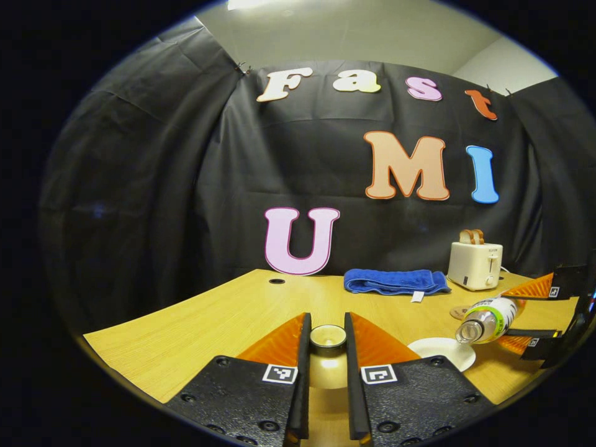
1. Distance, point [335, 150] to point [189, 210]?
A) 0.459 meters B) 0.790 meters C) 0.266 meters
B
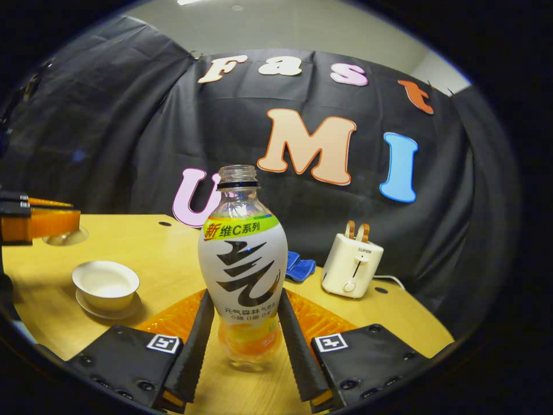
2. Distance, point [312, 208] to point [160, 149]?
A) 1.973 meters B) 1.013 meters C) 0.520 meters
B
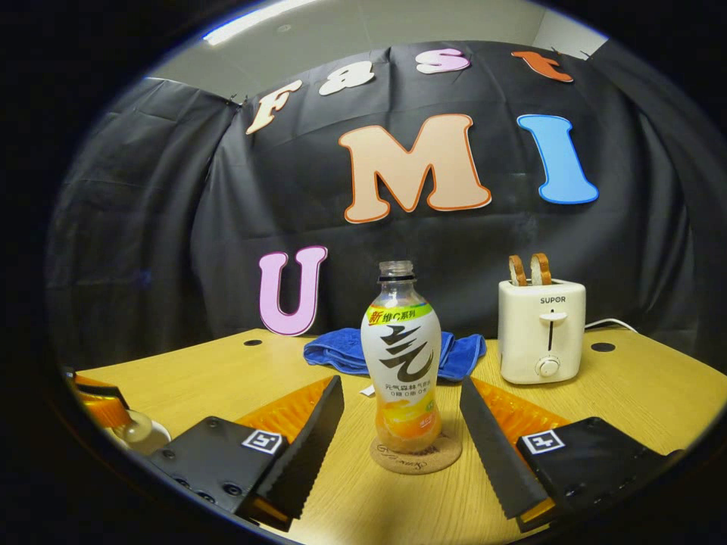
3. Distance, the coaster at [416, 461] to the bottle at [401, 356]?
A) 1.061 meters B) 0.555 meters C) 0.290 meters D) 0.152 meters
D
